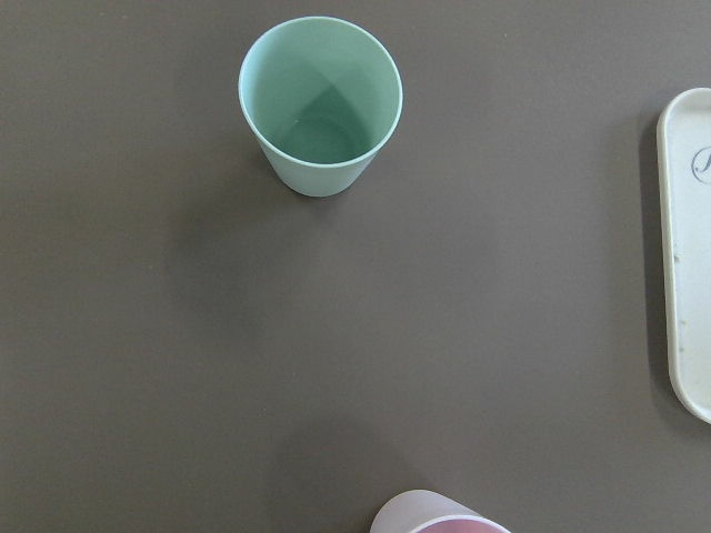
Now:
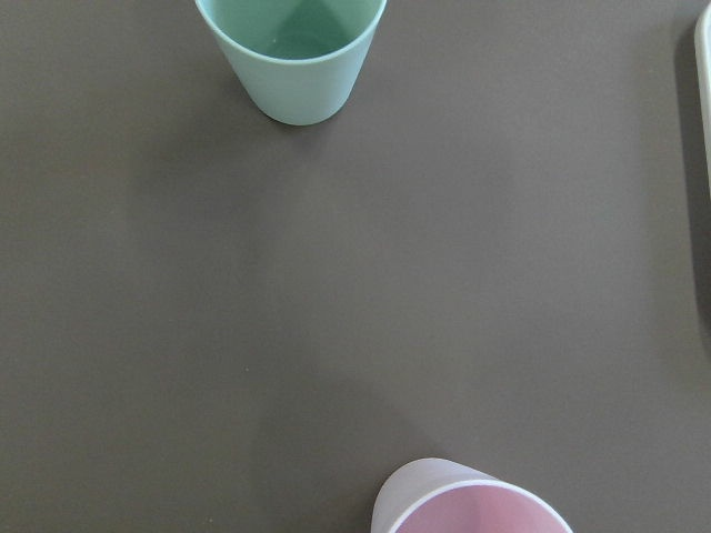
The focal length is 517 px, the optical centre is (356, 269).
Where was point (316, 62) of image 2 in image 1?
[338, 166]
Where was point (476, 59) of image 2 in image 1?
[469, 142]
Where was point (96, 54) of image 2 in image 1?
[140, 126]
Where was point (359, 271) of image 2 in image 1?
[363, 325]
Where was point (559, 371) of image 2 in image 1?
[531, 417]
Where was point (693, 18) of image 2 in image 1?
[657, 113]
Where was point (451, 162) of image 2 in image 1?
[445, 232]
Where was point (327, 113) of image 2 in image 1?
[341, 188]
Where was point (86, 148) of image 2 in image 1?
[129, 209]
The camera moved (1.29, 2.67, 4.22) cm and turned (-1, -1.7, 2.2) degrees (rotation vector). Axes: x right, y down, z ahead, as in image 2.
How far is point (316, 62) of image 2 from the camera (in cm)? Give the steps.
Same point in image 1: (338, 166)
Lens distortion: small
Without the rotation = (338, 166) rotated by (1, 1.7, -2.2) degrees = (349, 157)
Disparity in y = 157 - 62 = 95 px
Pixels from centre = 157 - 269 = -112 px
Depth = (focal length · move down - pixels from centre · move ahead) / disparity = (517 · 2.67 - (-112) · 4.22) / 95 = (1380.39 - (-472.64)) / 95 = 1853.03 / 95 = 19.5 cm
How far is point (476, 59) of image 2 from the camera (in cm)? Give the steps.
Same point in image 1: (469, 142)
Lens distortion: small
Without the rotation = (469, 142) rotated by (1, 1.7, -2.2) degrees = (481, 127)
Disparity in y = 127 - 59 = 68 px
Pixels from centre = 127 - 269 = -142 px
Depth = (focal length · move down - pixels from centre · move ahead) / disparity = (517 · 2.67 - (-142) · 4.22) / 68 = (1380.39 - (-599.24)) / 68 = 1979.63 / 68 = 29.1 cm
